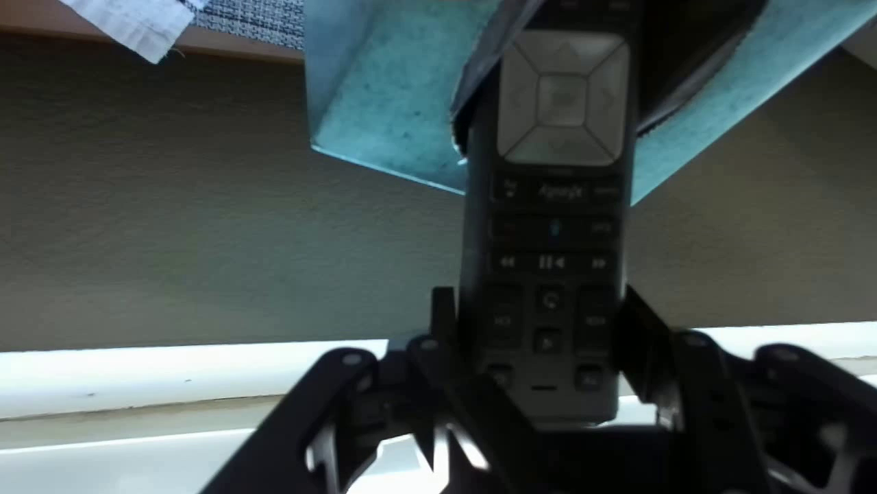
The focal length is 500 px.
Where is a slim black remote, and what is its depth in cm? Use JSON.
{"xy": [552, 131], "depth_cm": 13.4}
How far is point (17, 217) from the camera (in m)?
0.26
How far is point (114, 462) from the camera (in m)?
0.27
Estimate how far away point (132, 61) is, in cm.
25.2
